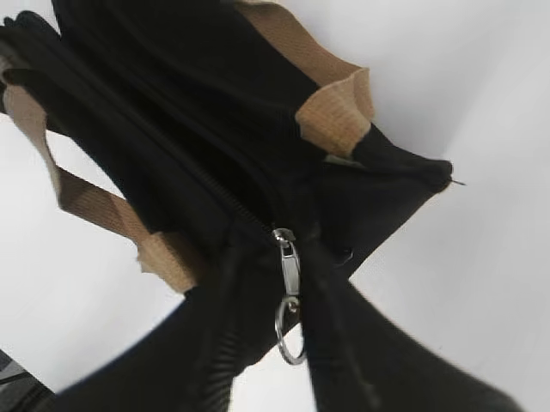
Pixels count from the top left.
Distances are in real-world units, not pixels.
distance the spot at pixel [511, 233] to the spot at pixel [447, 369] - 28 centimetres
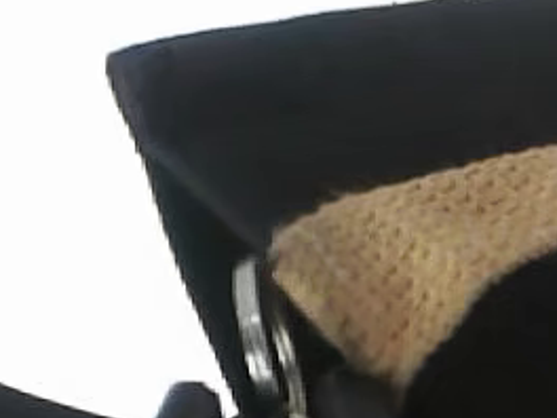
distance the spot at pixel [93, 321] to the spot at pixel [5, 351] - 8 centimetres
